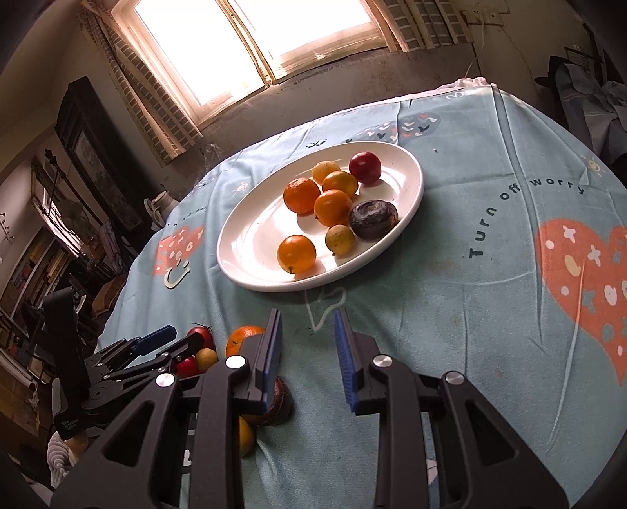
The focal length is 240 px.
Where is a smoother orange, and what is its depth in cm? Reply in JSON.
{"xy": [231, 340], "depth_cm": 18.1}
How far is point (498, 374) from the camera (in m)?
0.097
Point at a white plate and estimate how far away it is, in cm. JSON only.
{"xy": [260, 221], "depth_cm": 33.2}
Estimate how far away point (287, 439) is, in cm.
13.3
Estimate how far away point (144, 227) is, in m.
1.436
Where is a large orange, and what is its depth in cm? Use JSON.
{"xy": [301, 193], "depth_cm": 27.9}
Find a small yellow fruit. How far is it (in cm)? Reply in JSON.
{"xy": [340, 237], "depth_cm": 20.9}
